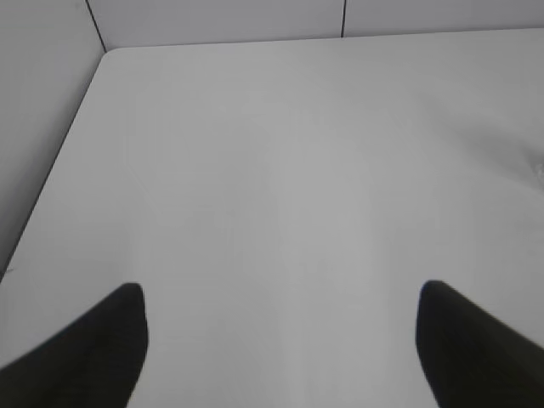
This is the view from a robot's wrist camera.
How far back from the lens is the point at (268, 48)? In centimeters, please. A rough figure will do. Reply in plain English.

The point at (268, 48) lies at roughly 66 cm from the camera.

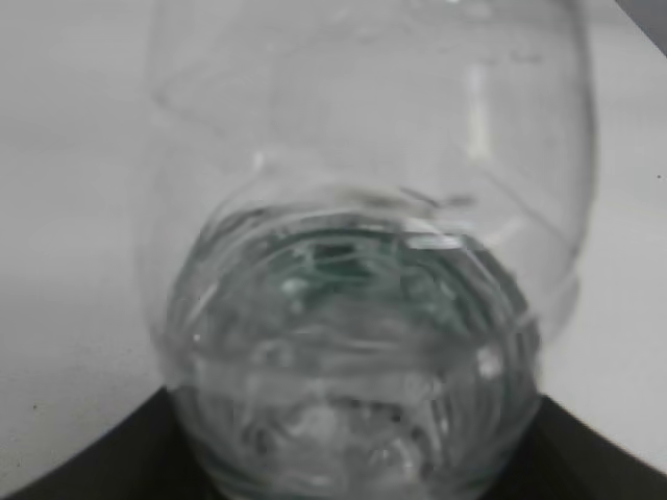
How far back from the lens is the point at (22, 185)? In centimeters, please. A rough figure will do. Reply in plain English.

The point at (22, 185) lies at roughly 26 cm from the camera.

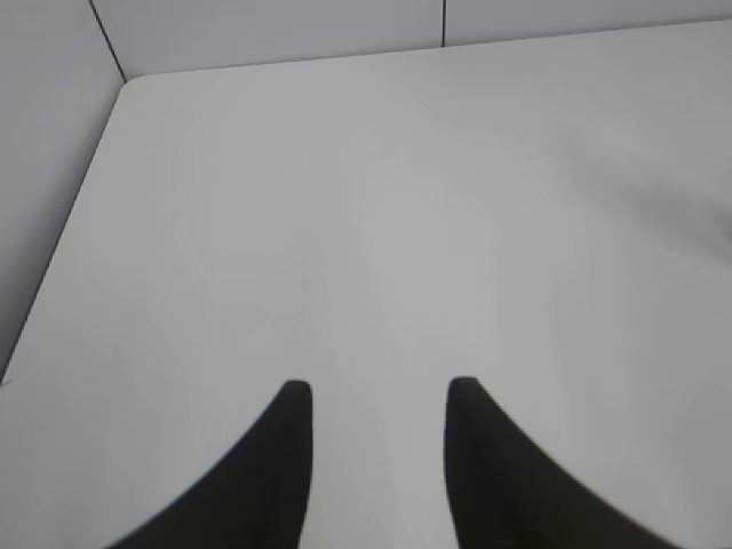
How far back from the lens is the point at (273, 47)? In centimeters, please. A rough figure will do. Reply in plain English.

The point at (273, 47) lies at roughly 67 cm from the camera.

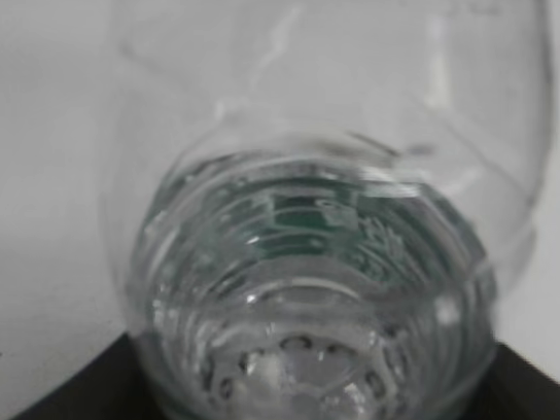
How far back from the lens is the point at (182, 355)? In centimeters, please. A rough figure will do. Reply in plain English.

The point at (182, 355) lies at roughly 11 cm from the camera.

